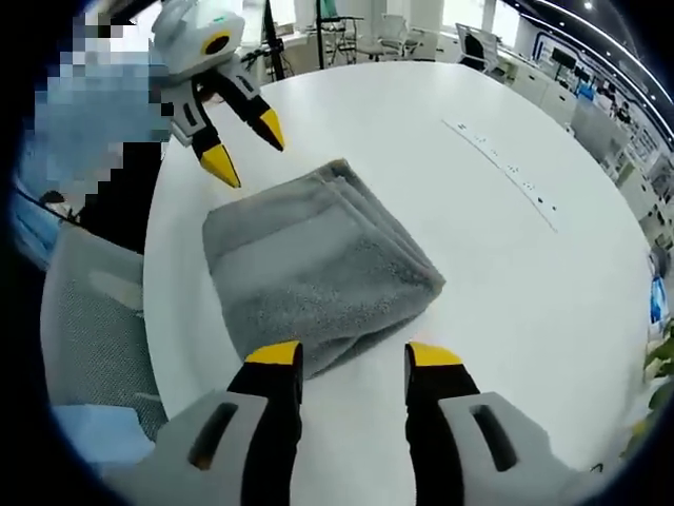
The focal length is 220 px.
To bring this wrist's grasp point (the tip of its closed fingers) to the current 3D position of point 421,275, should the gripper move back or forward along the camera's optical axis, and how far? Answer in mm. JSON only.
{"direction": "forward", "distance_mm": 35}

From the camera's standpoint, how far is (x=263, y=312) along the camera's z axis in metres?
0.148

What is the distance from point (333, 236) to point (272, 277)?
0.062 meters

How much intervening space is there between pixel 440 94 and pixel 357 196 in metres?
0.441

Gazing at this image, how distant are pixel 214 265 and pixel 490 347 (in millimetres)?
270

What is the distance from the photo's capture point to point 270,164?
0.299 meters

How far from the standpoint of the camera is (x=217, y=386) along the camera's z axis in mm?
158

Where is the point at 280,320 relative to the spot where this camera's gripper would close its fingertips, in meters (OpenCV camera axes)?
(-0.057, -0.005, 0.015)

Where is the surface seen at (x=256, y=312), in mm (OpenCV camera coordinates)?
(-66, 48, 148)

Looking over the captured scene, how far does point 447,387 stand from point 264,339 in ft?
0.389

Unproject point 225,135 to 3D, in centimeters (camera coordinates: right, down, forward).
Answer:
(-24.7, -22.9, 36.7)

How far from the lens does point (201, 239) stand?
242 millimetres

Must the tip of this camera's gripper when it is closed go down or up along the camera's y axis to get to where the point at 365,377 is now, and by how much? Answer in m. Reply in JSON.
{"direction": "down", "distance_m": 0.054}

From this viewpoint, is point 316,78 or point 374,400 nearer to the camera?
point 374,400

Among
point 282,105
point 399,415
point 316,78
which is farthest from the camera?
point 316,78

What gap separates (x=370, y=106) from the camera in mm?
377

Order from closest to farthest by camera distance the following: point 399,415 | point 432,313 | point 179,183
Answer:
point 399,415 → point 432,313 → point 179,183

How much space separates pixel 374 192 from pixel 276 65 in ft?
2.642

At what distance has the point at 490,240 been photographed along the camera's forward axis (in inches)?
8.62

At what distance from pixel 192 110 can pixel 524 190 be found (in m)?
0.438

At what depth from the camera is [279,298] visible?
154 millimetres

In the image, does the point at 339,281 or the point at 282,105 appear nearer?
the point at 339,281

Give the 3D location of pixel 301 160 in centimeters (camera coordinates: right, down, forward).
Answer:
(-6.4, -12.3, 29.8)

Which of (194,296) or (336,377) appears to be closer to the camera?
(336,377)

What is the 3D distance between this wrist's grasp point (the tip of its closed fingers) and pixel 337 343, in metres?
0.030

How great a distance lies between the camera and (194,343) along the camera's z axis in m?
0.179

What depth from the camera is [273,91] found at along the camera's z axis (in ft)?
1.541
